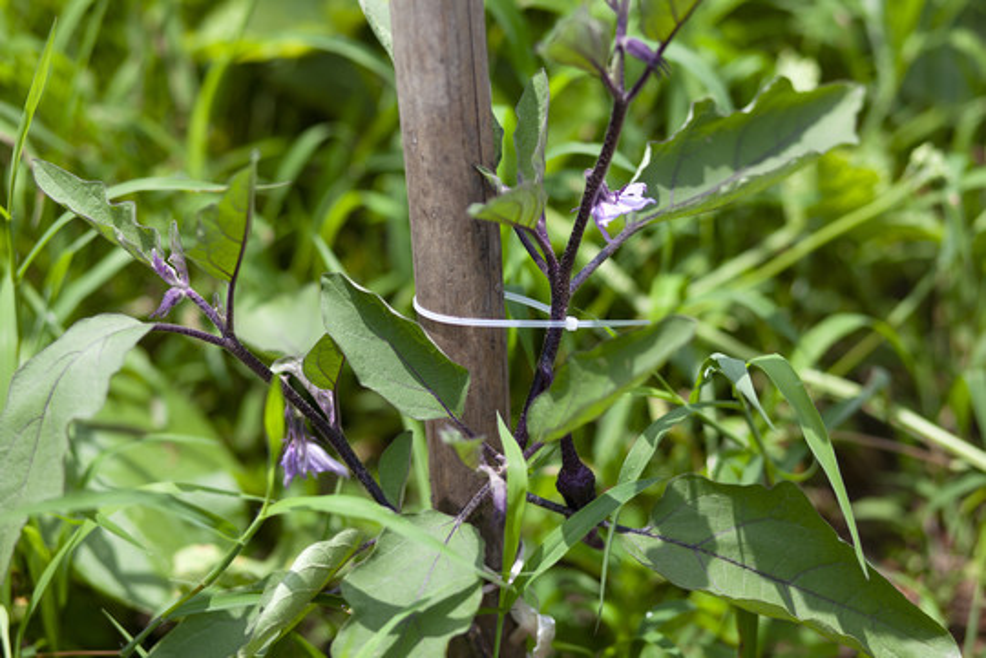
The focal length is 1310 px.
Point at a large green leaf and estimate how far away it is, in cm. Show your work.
Location: (745, 147)
Edge pixels: (636, 216), (862, 95)
Span in the image = √((862 - 636)² + (216 - 95)²) = 256 px
Actual span ≈ 11.0 cm
Depth = focal length · actual span / span in the image = 1310 · 11.0 / 256 = 56.3 cm
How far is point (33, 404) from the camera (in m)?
0.555
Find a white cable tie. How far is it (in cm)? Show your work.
Location: (524, 322)
Edge pixels: (415, 309), (649, 322)
Span in the image = √((649 - 415)² + (322 - 309)²) = 234 px
Actual span ≈ 10.7 cm
Depth = focal length · actual span / span in the image = 1310 · 10.7 / 234 = 59.9 cm
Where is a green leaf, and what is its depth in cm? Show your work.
Location: (380, 518)
Edge pixels: (278, 501), (497, 578)
Span in the image = √((497 - 278)² + (578 - 501)²) = 232 px
Actual span ≈ 10.0 cm
Depth = focal length · actual span / span in the image = 1310 · 10.0 / 232 = 56.5 cm
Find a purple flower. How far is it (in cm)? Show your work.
Location: (305, 452)
Edge pixels: (285, 410), (340, 476)
Span in the image = √((340 - 285)² + (476 - 410)²) = 86 px
Actual span ≈ 4.1 cm
Depth = focal length · actual span / span in the image = 1310 · 4.1 / 86 = 62.5 cm
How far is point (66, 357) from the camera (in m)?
0.557
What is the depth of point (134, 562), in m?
0.785
